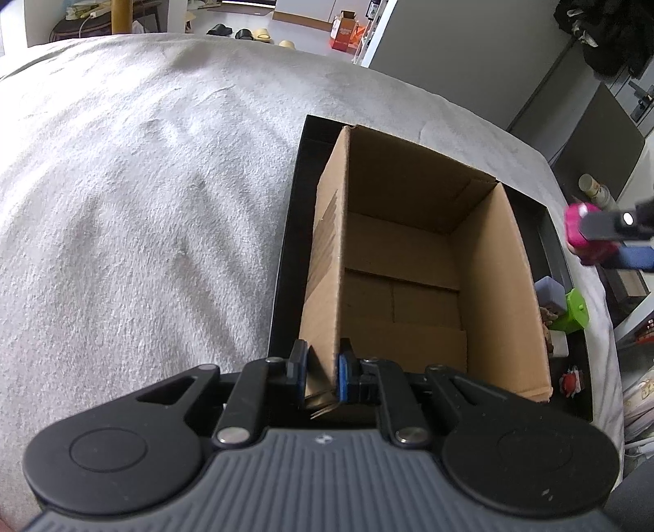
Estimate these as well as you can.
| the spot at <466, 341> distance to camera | 25.1 centimetres. |
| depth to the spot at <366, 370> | 10.5 centimetres. |
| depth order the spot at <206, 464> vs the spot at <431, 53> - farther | The spot at <431, 53>. |
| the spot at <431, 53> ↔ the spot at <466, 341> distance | 163.5 centimetres. |
